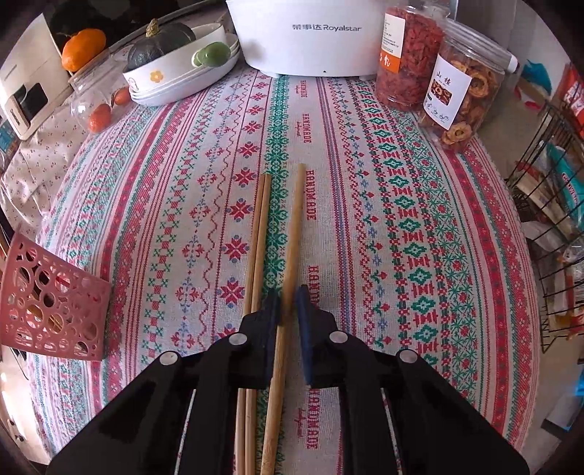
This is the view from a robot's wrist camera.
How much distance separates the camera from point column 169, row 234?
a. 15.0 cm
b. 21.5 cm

a

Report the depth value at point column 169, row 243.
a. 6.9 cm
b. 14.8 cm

b

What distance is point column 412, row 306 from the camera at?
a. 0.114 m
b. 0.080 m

a

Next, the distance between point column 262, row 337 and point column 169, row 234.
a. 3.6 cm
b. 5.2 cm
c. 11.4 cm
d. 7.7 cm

c

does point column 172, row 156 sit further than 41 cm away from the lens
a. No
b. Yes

a

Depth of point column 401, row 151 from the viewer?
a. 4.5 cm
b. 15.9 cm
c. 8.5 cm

b

